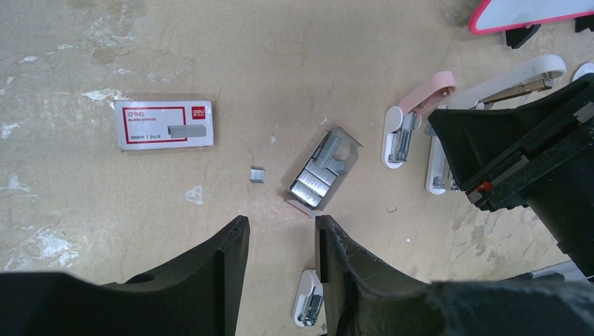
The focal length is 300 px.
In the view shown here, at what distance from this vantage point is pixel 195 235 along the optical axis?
26.8cm

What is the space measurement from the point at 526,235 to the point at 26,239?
599 mm

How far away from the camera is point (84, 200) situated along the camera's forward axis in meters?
0.231

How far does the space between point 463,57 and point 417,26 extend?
7.5 cm

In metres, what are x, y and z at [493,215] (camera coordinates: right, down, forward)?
(0.269, 0.062, 0.418)

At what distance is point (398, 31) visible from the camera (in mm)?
309

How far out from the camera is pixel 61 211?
0.227 meters

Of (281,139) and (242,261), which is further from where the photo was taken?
(281,139)

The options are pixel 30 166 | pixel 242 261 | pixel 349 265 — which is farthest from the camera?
pixel 30 166

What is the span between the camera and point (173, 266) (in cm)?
8.2

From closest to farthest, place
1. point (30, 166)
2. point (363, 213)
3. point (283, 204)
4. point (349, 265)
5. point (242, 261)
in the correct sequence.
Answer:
point (349, 265)
point (242, 261)
point (30, 166)
point (283, 204)
point (363, 213)

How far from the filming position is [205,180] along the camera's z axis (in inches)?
10.36

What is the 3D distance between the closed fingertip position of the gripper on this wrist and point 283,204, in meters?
0.148

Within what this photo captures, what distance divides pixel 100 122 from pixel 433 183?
336 millimetres

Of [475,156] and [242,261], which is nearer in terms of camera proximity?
[242,261]

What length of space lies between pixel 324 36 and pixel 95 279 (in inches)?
11.40

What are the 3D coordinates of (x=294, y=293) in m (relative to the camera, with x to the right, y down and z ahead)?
(-0.007, 0.130, 0.318)

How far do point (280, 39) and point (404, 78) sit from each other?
14.2cm

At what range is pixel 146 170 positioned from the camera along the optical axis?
9.60 inches

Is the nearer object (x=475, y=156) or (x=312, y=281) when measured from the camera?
(x=475, y=156)

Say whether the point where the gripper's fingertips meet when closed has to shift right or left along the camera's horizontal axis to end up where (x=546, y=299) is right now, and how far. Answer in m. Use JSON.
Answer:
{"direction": "right", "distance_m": 0.034}

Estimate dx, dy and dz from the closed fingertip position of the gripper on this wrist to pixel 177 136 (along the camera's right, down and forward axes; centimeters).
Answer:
(-8.9, -5.1, 8.6)

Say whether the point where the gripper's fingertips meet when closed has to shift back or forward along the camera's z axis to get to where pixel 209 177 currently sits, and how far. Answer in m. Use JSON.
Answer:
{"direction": "forward", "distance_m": 0.115}

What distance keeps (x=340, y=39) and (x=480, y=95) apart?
5.84 inches

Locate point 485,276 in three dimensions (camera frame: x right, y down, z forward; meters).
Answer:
(0.268, 0.154, 0.435)

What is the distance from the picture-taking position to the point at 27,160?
21.4 cm

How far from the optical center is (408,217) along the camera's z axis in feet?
1.177
